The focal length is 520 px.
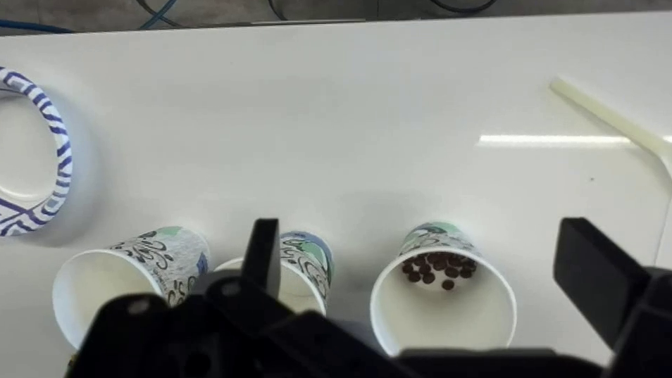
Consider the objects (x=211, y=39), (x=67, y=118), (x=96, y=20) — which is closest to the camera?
(x=211, y=39)

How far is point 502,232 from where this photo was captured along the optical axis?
1.370 feet

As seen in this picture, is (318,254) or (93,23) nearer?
(318,254)

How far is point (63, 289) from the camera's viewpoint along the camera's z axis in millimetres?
380

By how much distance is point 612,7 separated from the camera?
43.75 inches

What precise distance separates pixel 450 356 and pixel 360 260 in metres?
0.348

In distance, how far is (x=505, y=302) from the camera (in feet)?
1.073

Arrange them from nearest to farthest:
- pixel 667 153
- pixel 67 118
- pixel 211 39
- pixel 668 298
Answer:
pixel 668 298 → pixel 667 153 → pixel 211 39 → pixel 67 118

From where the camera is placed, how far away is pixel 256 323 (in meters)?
0.102

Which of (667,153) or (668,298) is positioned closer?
(668,298)

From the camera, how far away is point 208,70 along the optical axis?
0.432 metres

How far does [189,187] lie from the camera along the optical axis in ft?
1.512

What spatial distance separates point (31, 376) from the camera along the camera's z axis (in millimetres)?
546

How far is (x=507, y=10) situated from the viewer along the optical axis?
1152 millimetres

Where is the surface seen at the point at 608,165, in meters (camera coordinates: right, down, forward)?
(0.203, -0.018, 0.391)

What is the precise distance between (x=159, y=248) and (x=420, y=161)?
0.217 m

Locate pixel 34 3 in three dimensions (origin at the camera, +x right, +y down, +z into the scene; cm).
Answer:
(-81.8, -50.6, 137.3)

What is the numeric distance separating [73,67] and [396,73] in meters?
0.287

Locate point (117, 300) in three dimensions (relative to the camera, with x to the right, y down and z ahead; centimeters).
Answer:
(-4.6, 2.3, 10.9)

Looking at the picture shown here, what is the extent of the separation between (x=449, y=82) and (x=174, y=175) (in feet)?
0.823

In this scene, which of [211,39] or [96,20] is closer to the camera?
[211,39]

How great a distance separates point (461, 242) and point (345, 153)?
0.404 feet

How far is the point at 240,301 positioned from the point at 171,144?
0.370 m
